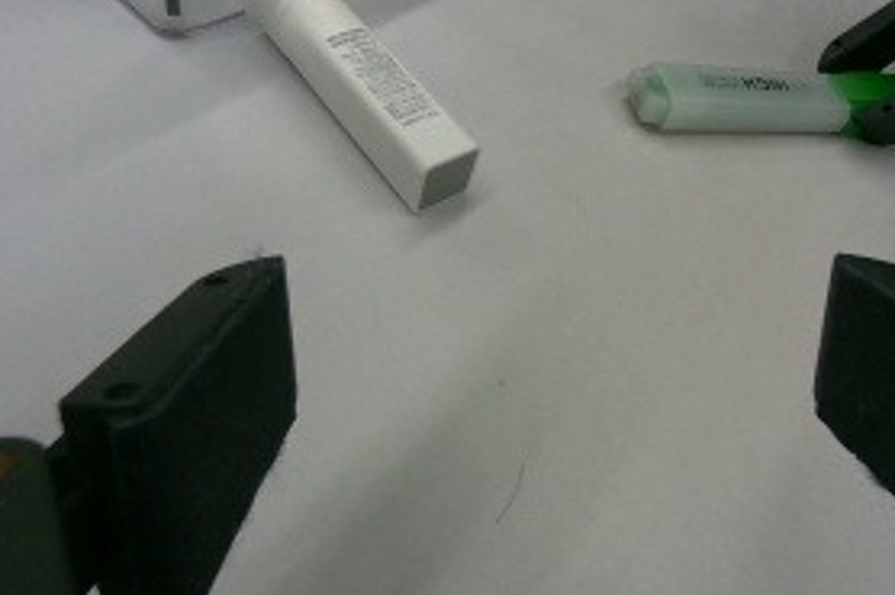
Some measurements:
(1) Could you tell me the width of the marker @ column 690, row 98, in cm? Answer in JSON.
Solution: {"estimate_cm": 2.1}
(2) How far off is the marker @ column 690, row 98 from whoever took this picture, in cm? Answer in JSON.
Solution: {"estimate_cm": 23.0}
